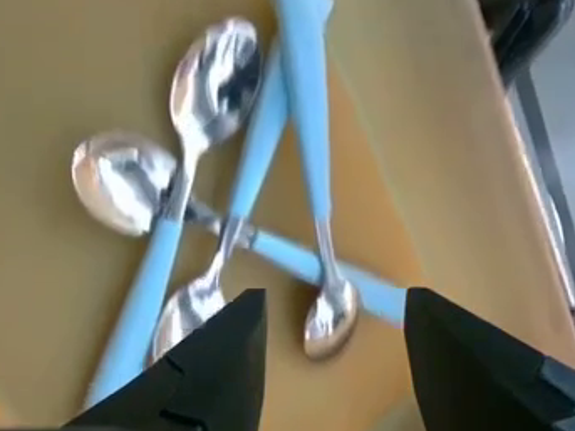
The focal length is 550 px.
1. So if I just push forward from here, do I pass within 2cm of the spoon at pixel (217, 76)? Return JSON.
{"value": false}
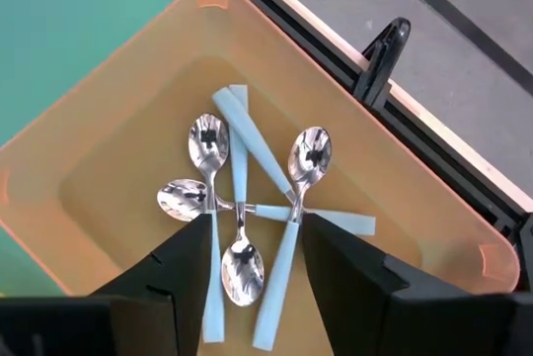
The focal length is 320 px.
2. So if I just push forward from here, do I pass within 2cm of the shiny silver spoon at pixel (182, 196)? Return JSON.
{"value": false}
